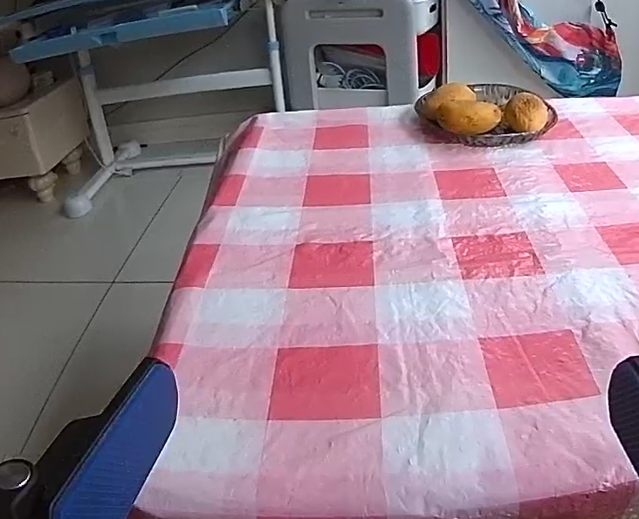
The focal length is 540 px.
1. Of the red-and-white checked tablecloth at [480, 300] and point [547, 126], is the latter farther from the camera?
yes
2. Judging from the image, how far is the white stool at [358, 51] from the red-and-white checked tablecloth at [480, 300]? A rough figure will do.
111 cm
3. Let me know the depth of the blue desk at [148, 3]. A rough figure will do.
109 cm
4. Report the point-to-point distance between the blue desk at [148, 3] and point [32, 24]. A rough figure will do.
33 cm
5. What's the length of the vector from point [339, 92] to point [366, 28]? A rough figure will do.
20 cm
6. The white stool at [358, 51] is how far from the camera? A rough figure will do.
128 cm
